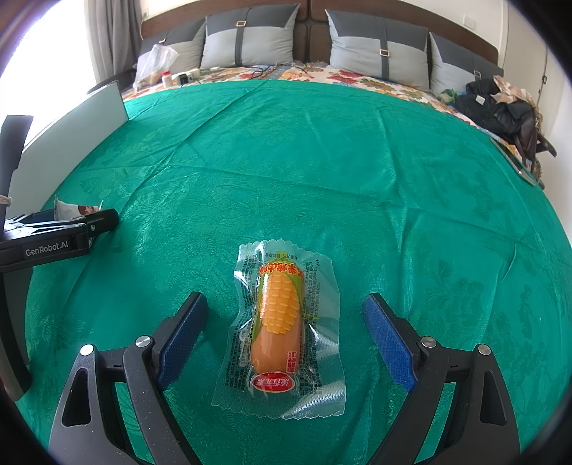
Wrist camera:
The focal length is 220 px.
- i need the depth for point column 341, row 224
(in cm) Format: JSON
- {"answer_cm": 15.4}
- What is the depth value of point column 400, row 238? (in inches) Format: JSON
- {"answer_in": 5.7}
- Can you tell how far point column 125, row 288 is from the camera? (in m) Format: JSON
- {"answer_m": 0.122}
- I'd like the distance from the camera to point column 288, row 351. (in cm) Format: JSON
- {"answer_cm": 8.8}
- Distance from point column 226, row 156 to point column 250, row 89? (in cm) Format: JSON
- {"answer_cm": 26.6}
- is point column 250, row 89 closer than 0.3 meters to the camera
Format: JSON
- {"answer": false}
